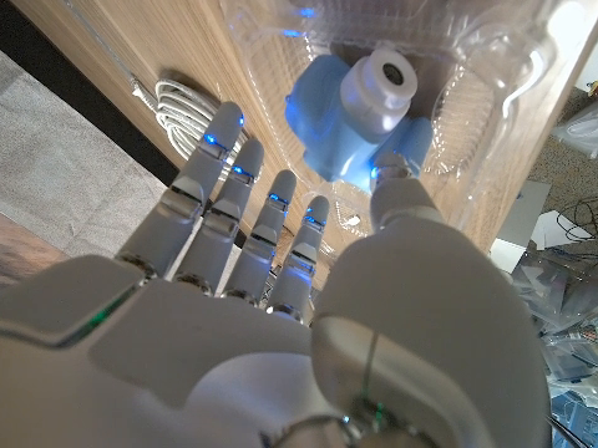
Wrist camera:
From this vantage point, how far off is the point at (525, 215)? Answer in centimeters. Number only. 122.8
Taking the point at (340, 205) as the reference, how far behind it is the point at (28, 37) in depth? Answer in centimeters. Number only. 12.4
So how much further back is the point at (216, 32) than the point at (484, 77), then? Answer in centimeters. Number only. 8.1
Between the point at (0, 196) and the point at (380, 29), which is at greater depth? point at (0, 196)
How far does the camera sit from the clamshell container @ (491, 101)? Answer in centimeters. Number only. 14.4
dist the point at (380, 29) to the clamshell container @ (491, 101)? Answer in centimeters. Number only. 6.5
